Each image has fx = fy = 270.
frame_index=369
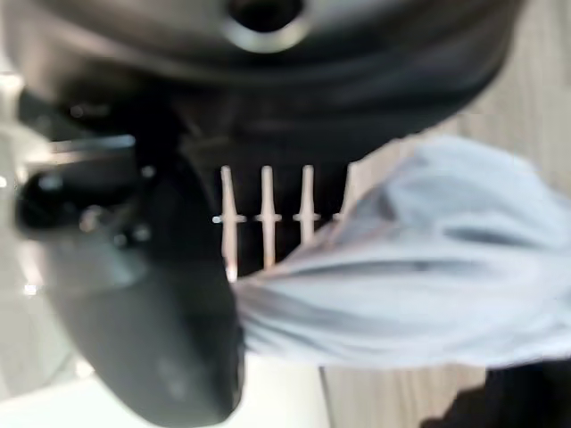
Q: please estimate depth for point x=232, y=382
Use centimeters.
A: 7.1 cm
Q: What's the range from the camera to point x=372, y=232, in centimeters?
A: 8.0 cm
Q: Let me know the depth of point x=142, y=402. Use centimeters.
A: 6.5 cm
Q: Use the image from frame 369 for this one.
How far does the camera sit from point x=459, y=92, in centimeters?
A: 6.2 cm
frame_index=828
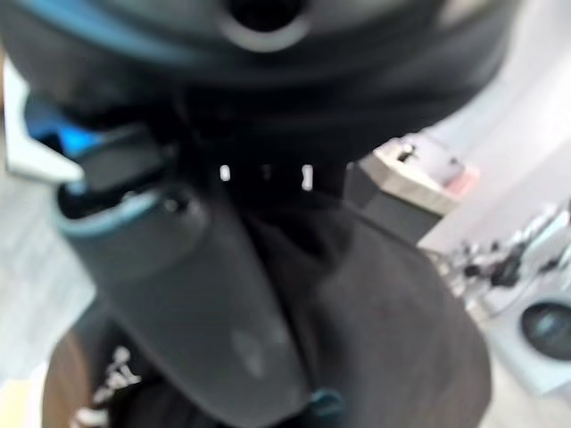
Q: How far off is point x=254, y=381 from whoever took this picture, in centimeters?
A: 8.0 cm
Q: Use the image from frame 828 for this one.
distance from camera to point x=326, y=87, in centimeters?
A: 6.0 cm
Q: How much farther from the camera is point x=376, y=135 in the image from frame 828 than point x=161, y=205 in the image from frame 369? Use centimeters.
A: 2.4 cm
